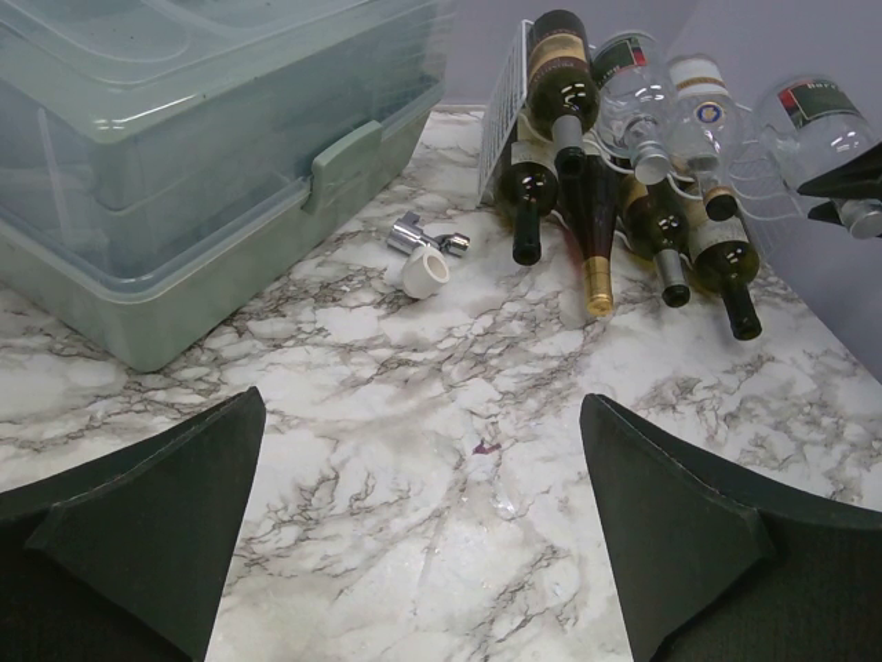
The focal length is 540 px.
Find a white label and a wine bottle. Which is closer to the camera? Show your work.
White label: pixel (711, 233), depth ~ 66.5 cm
Wine bottle: pixel (561, 90), depth ~ 54.0 cm
Depths: 54.0 < 66.5
Closer to the camera: wine bottle
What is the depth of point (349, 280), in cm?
52.3
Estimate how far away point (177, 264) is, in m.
0.331
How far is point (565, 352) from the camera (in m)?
0.554
